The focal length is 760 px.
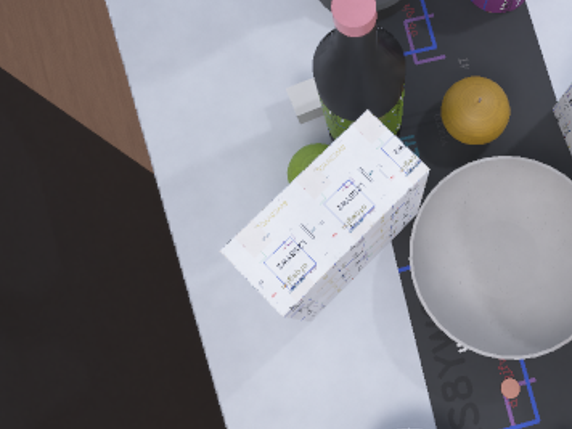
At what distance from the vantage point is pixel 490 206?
75.4cm

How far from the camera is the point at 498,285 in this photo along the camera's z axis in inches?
29.30

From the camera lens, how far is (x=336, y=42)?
0.546m

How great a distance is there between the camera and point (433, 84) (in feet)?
2.583

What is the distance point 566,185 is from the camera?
70.8 cm

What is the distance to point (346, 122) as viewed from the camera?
0.649 meters

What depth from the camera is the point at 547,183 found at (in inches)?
28.49

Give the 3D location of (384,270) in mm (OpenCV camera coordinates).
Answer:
(98, 56, 765)

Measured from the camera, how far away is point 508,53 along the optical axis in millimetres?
782

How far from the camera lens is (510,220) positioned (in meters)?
0.752
